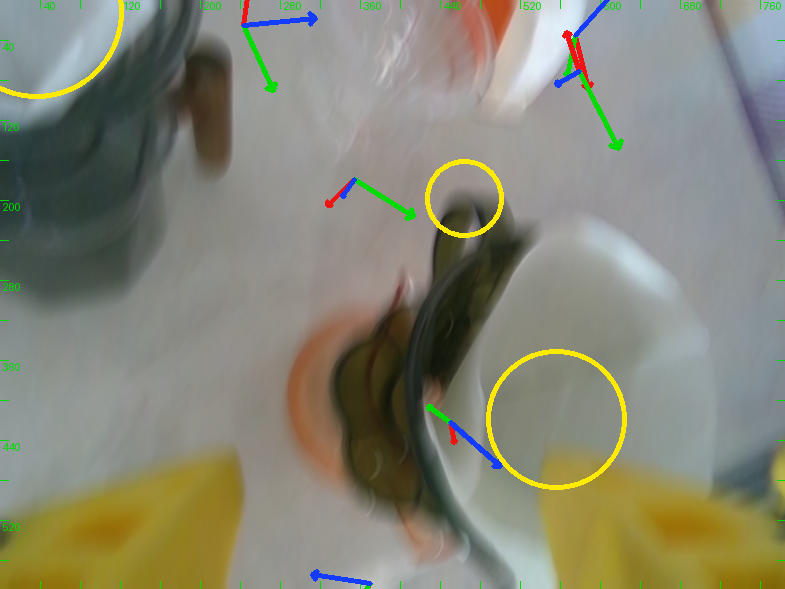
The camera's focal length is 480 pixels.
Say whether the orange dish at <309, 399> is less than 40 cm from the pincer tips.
yes

